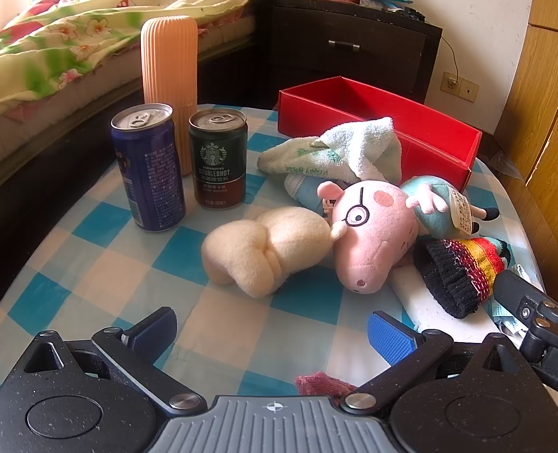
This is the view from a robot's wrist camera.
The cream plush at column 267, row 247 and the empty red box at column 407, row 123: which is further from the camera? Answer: The farther one is the empty red box.
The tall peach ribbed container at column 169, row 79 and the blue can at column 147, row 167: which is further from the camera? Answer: The farther one is the tall peach ribbed container.
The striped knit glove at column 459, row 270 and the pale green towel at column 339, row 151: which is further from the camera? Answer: The farther one is the pale green towel.
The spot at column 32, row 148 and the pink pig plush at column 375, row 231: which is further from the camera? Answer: The farther one is the spot at column 32, row 148.
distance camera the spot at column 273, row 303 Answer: Approximately 22.6 cm.
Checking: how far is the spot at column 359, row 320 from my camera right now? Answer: Depth: 22.0 cm.
